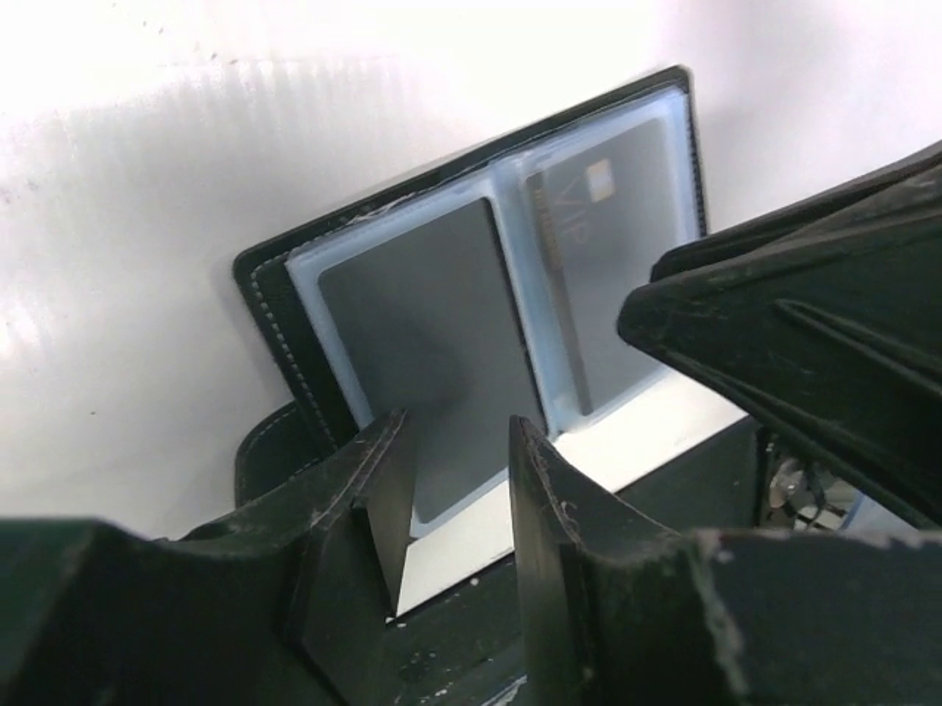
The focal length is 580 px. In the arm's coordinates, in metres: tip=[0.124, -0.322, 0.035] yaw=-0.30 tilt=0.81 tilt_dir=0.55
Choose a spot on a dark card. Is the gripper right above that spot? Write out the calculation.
Dark card: at (420, 305)
Going straight down, the gripper lands at: (424, 398)
Error right in the image: about 0.000 m
Error up in the image: about 0.027 m
Image right, in the arm's axes = (cos(yaw), sin(yaw)) = (cos(-0.30), sin(-0.30)) = (0.955, -0.296)
Image up, in the arm's axes = (-sin(yaw), cos(yaw)) = (0.296, 0.955)
Move = error right * image right + error up * image up = 0.000 * (0.955, -0.296) + 0.027 * (0.296, 0.955) = (0.008, 0.026) m
Target = tip + move = (0.124, -0.322) + (0.008, 0.026) = (0.132, -0.296) m
Length of the move = sqrt(0.008^2 + 0.026^2) = 0.027 m
Lined up (within 0.02 m)? 0.027 >= 0.02, so no
